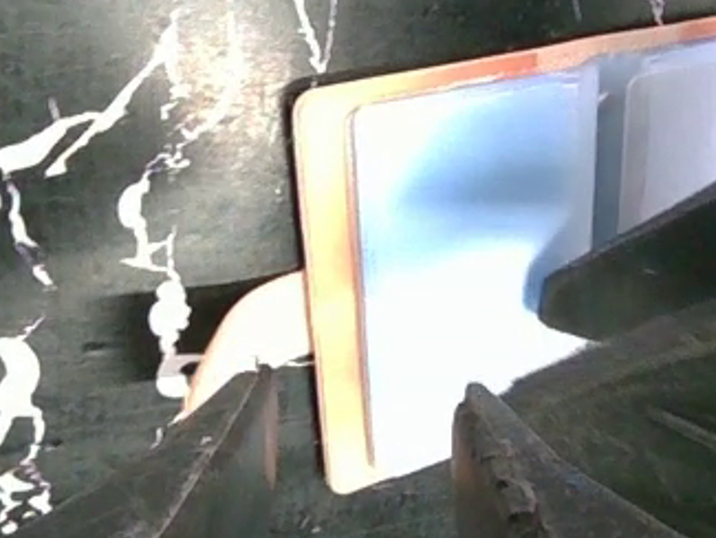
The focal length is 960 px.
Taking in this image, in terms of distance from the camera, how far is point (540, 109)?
8.47 inches

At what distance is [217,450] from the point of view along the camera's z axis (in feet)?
0.357

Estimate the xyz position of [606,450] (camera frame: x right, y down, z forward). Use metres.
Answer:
(0.043, 0.031, 0.162)

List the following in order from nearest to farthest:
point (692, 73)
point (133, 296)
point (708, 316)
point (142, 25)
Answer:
point (708, 316), point (142, 25), point (133, 296), point (692, 73)

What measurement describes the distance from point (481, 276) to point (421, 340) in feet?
0.068

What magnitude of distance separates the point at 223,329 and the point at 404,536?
9.2 centimetres

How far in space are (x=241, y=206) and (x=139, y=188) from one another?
22mm

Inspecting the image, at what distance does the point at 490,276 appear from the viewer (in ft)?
0.745

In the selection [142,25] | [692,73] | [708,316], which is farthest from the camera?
[692,73]

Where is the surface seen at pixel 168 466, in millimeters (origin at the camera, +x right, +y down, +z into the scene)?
(-21, 21, 104)

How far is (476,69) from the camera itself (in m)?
0.209

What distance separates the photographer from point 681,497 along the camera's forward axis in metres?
0.159

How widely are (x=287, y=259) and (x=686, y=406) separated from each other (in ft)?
0.313

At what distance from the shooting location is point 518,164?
0.218 metres

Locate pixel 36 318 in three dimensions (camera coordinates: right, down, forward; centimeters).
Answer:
(-6.5, 1.0, 19.4)

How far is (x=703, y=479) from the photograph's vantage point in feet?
0.510

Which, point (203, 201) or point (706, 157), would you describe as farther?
point (706, 157)

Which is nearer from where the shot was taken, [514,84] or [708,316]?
[708,316]

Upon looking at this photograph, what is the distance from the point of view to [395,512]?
260 mm

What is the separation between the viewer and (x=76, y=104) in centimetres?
18.1

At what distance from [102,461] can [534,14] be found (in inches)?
5.52

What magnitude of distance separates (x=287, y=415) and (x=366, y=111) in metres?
0.077
